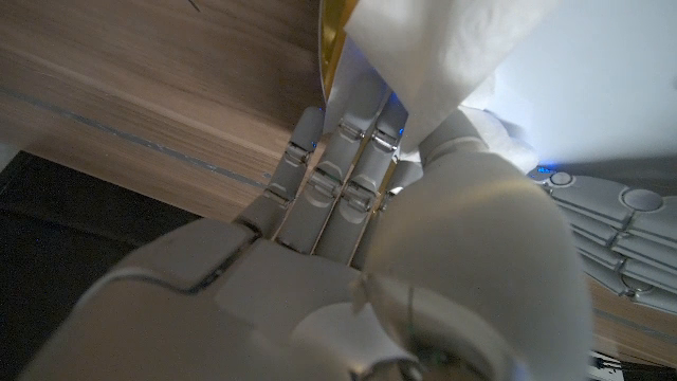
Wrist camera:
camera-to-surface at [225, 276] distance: 63 millimetres.
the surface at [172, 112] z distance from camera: 222 millimetres.
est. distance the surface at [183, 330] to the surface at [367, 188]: 77 millimetres.
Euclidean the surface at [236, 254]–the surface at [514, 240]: 73 millimetres.
